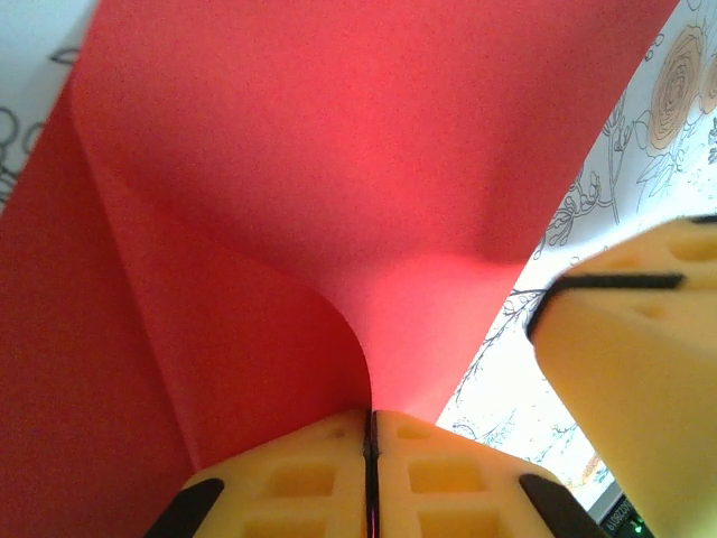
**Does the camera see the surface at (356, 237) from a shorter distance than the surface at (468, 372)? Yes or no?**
Yes

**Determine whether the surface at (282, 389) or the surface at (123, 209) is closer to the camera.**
surface at (123, 209)

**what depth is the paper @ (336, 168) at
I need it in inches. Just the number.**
2.7

